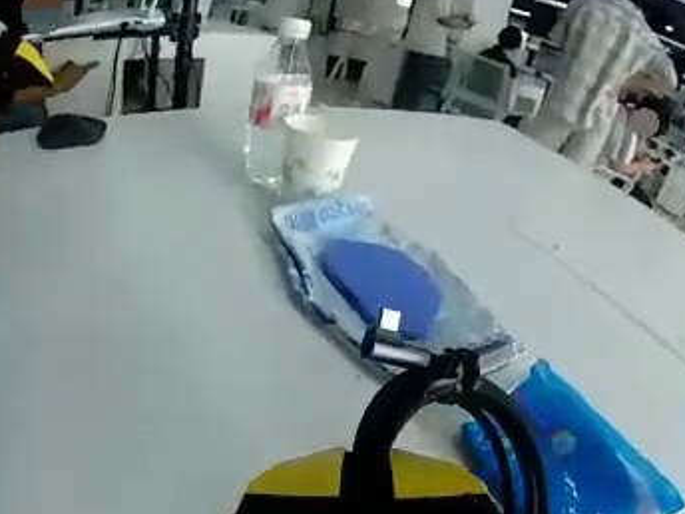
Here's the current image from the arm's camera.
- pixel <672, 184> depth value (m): 2.942
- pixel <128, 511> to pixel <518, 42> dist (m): 3.158
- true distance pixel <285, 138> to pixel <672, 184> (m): 4.018
